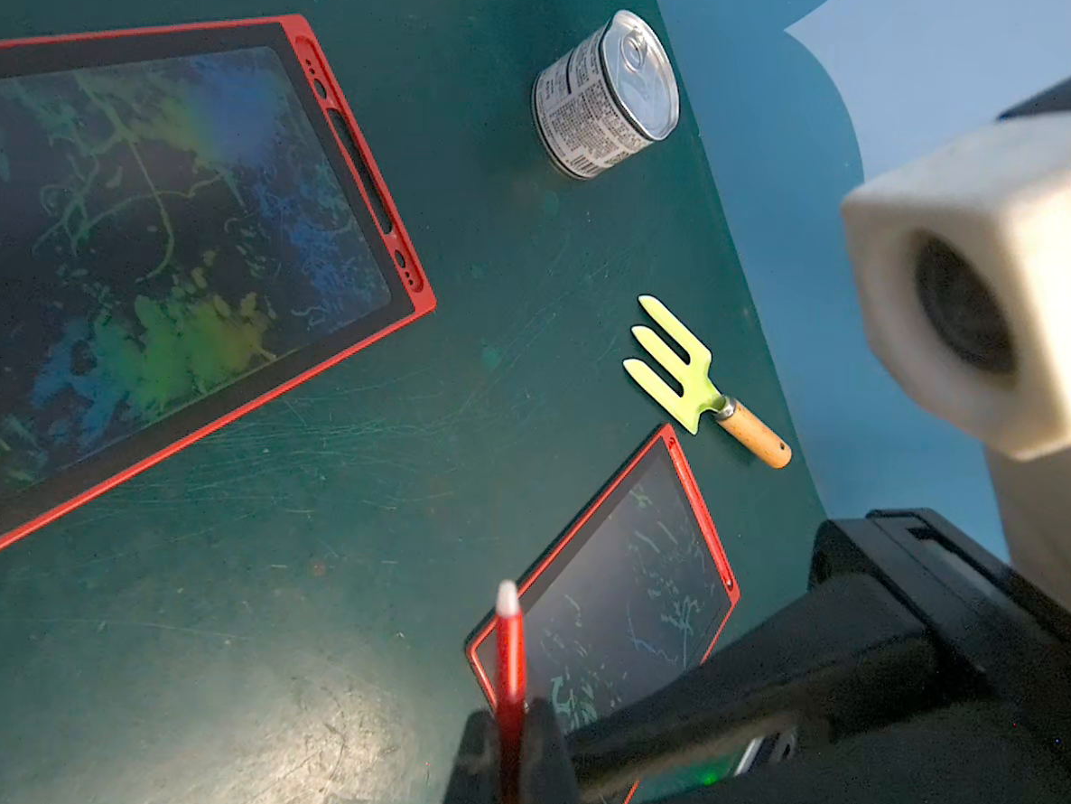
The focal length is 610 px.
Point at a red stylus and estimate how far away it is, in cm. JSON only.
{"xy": [513, 659], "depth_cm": 9.7}
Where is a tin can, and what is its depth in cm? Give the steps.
Pixel: (610, 90)
Edge pixels: (539, 131), (668, 59)
Apparent span = √((668 - 539)² + (131 - 59)²) = 148 px
Real span ≈ 9.3 cm
Distance = focal length × real span / apparent span = 610 × 9.3 / 148 = 38.3 cm
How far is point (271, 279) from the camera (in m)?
0.257
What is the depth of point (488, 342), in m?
0.334
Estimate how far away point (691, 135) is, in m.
0.526
